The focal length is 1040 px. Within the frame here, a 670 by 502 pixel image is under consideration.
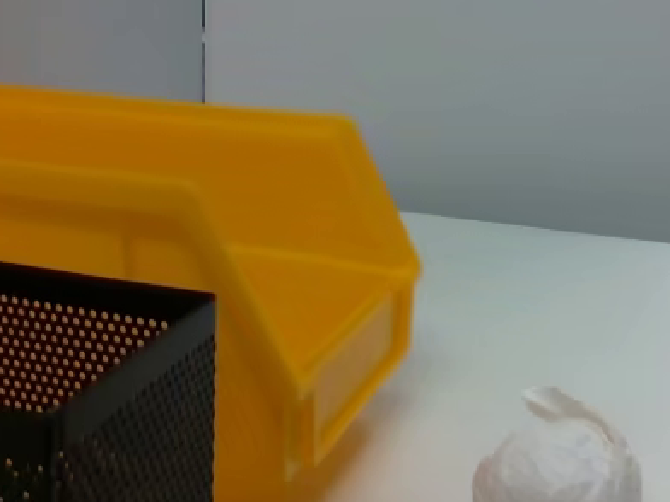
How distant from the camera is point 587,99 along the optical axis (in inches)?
31.04

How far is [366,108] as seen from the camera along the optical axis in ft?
2.66

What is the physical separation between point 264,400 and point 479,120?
0.52 m

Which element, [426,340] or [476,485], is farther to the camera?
[426,340]

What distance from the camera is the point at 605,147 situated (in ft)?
2.61

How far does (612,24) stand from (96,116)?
45.3 cm

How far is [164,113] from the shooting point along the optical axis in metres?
0.45

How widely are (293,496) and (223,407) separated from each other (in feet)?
0.20

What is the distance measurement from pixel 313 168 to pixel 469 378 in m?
0.12

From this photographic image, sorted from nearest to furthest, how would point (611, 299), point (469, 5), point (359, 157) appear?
point (359, 157), point (611, 299), point (469, 5)

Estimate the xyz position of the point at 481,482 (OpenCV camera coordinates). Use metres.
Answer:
(0.046, 0.072, 0.330)

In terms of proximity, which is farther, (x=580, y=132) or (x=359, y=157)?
(x=580, y=132)

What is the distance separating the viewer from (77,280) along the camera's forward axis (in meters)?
0.26

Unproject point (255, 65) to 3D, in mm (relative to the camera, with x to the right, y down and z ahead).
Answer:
(-62, -146, 810)

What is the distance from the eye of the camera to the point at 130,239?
1.054ft

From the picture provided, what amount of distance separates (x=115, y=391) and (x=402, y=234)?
0.780 ft

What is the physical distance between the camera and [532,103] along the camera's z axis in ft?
2.60

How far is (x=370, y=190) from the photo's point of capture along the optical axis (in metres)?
0.42

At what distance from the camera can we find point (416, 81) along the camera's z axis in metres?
0.80

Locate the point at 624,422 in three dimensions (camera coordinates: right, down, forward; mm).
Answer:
(120, 71, 438)

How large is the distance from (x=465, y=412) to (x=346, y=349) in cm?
9.8

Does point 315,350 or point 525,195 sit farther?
point 525,195

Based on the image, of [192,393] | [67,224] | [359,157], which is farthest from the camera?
[359,157]
